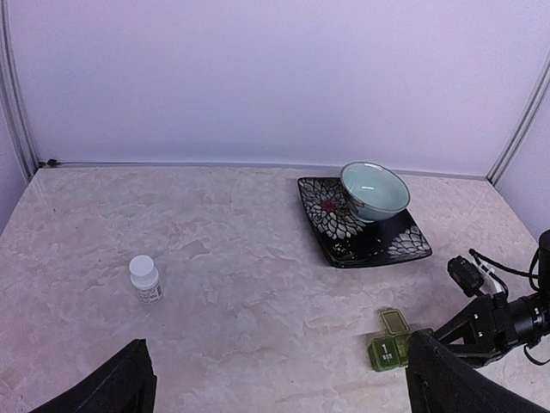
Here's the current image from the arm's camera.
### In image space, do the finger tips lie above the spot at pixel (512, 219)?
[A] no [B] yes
[A]

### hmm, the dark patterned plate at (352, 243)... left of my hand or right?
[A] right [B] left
[A]

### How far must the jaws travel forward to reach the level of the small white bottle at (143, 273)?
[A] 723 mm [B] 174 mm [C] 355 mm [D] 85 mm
[B]

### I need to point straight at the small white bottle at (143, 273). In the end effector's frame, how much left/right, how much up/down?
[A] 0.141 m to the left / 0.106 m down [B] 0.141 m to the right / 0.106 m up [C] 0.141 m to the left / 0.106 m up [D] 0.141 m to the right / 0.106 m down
[A]

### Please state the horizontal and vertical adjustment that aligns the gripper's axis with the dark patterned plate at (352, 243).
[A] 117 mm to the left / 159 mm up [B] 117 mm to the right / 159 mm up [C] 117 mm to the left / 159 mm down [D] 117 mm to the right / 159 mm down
[D]

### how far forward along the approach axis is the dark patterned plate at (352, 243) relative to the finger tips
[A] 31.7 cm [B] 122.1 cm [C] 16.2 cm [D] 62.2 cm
[A]

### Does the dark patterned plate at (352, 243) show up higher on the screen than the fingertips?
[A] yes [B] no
[A]

